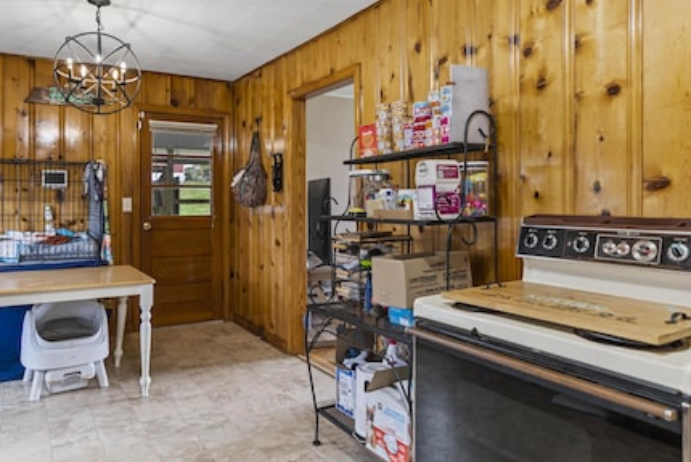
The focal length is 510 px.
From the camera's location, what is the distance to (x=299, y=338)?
157 inches

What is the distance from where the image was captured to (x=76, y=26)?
10.7 feet

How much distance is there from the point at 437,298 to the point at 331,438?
1.22m

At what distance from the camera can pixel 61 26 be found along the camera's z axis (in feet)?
10.7

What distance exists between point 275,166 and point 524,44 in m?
2.35

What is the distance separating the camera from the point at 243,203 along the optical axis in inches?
174

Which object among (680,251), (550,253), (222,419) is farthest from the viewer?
(222,419)

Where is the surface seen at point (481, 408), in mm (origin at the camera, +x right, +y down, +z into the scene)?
(380, 508, 1520)

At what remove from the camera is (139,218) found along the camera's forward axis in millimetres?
4462

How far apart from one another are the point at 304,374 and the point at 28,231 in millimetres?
2502

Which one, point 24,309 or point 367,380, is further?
point 24,309

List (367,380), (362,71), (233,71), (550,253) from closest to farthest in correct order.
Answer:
(550,253)
(367,380)
(362,71)
(233,71)

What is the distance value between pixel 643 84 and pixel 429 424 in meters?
1.38

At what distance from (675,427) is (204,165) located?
4449 millimetres

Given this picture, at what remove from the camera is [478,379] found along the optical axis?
1.52 m

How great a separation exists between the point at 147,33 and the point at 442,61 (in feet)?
6.87

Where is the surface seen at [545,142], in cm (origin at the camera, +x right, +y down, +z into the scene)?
(80, -36, 221)

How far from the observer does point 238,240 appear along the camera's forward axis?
4.91 metres

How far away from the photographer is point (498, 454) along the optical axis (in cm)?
147

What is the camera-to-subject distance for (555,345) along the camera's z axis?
1.31 metres

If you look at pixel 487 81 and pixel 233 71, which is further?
pixel 233 71

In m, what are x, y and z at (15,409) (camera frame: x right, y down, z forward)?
(-1.90, 1.03, 2.70)

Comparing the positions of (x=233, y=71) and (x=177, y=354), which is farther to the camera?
(x=233, y=71)
